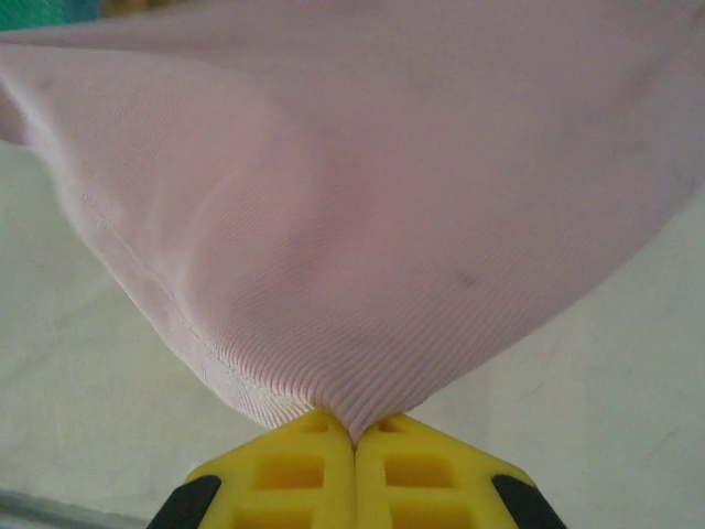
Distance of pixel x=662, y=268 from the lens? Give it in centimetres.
31.7 cm

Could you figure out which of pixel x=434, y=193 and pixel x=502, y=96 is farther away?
pixel x=502, y=96

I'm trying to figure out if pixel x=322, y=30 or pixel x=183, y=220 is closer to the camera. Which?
pixel x=183, y=220

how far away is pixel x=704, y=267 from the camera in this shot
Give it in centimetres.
31.1 cm

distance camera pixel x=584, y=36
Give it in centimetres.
31.7 cm

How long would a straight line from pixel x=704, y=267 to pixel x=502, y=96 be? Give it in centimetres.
19.3 cm

